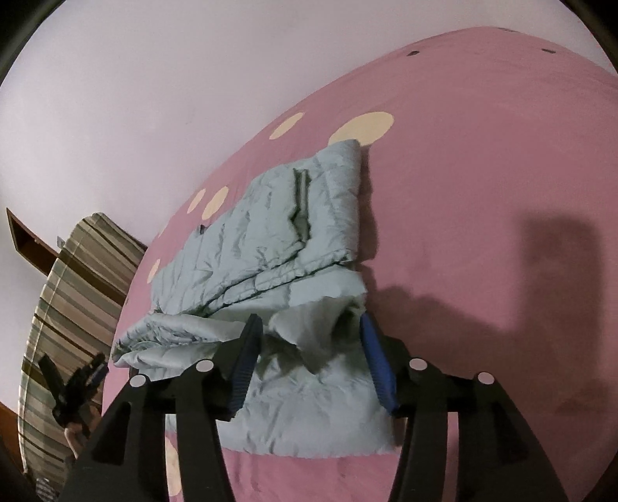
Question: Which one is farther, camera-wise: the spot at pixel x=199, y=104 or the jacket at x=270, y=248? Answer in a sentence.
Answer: The spot at pixel x=199, y=104 is deeper.

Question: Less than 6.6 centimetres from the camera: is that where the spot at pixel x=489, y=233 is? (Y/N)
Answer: N

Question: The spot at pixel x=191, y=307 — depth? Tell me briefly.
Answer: Approximately 27.2 centimetres.

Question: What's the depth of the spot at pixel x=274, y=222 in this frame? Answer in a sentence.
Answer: Its depth is about 23.9 centimetres.

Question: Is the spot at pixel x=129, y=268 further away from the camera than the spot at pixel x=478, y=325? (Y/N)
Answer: Y

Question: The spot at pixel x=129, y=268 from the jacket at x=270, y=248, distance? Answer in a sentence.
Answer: I'd say 121.9 centimetres.

